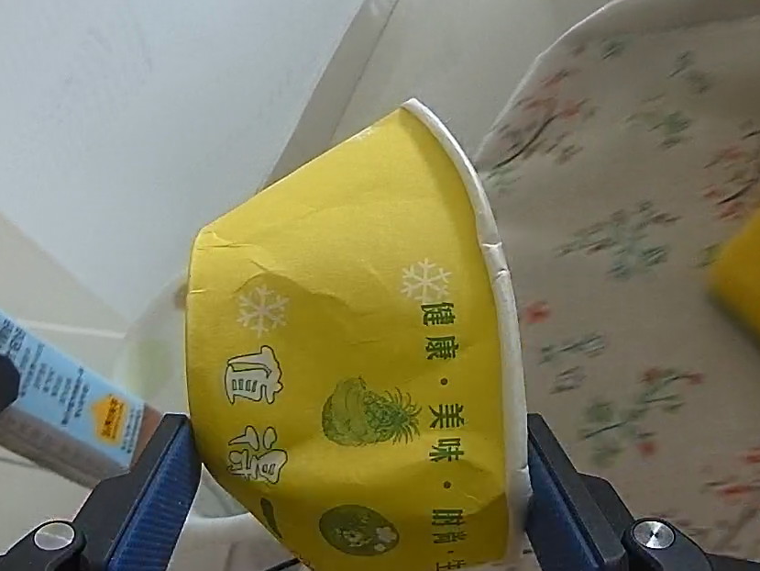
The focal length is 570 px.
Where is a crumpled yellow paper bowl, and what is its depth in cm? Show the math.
Position in the image: (352, 368)
Edge pixels: (184, 373), (517, 323)
Size in pixels = sqrt((517 - 184)^2 + (373 - 323)^2) = 337 px
Actual size ≈ 6.7 cm
Distance = focal length * actual size / size in pixels = 570 * 6.7 / 337 = 11.3 cm
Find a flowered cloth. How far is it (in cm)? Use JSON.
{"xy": [673, 230], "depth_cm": 21.7}
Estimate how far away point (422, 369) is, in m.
0.105
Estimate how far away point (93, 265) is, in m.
0.549
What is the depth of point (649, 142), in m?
0.238
